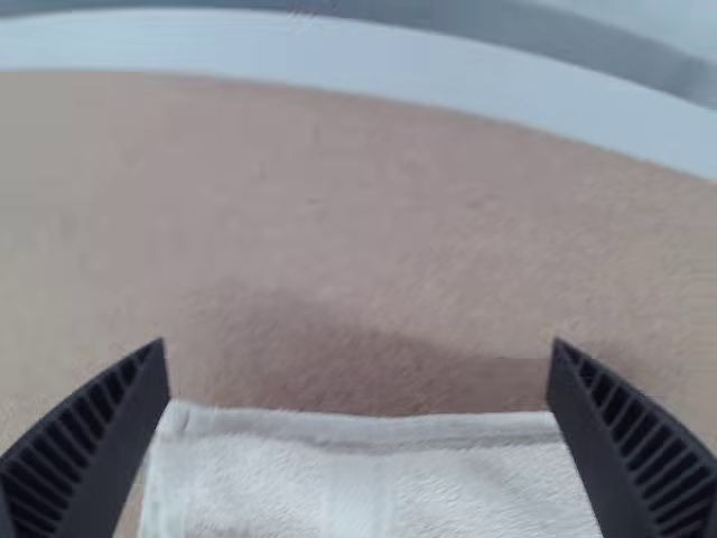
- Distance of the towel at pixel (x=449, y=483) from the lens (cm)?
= 25
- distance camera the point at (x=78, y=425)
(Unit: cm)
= 10
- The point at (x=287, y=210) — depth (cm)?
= 29
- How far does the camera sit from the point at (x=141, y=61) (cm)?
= 31
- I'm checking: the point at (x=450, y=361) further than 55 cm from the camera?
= no
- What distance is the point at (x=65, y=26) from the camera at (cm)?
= 32
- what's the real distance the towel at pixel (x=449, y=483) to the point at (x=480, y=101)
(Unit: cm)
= 20
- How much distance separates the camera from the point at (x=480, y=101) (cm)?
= 31
